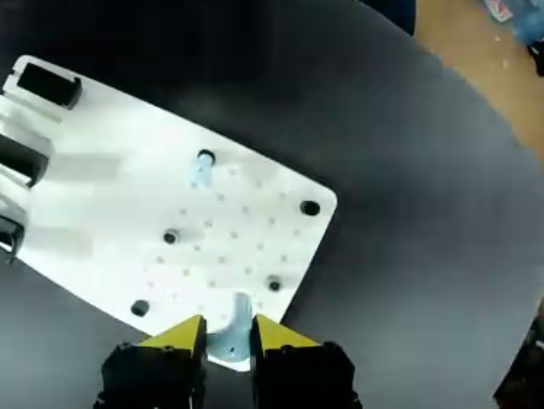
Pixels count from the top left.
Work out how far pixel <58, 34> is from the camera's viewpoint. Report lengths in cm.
19.0 cm
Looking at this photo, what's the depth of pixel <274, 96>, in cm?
22.6 cm
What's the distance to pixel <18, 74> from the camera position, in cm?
17.8 cm
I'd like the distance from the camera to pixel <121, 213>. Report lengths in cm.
20.0 cm
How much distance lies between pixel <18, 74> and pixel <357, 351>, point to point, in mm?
384 mm
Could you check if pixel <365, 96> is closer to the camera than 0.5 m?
yes
